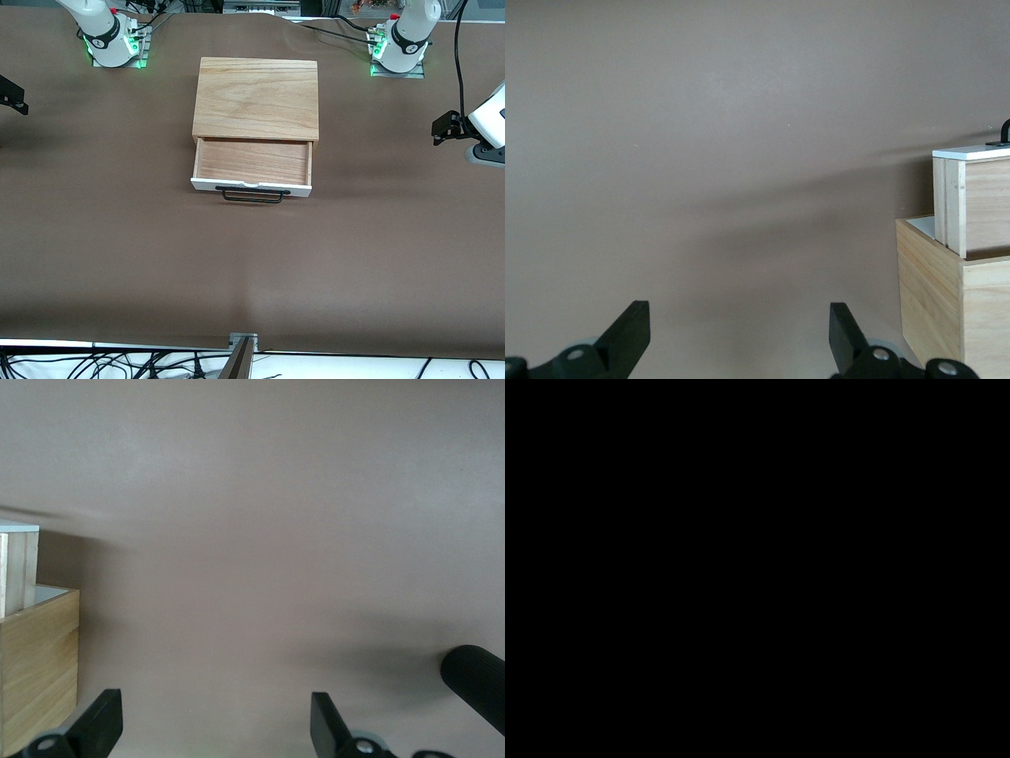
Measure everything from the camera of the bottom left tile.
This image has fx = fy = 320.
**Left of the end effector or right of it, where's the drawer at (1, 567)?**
left

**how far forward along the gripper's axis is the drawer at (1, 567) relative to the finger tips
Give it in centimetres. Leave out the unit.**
27.0

